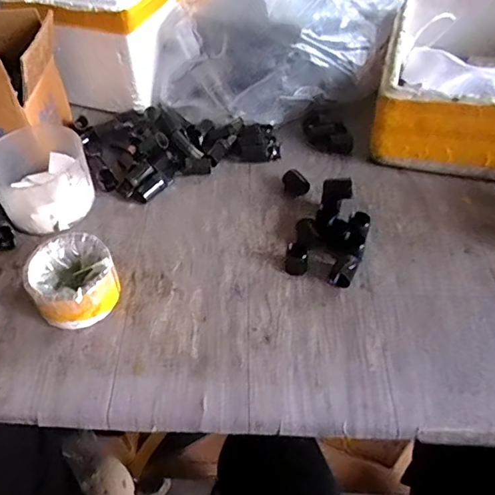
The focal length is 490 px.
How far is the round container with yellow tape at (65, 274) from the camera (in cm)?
49.9
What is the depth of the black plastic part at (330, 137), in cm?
64.0
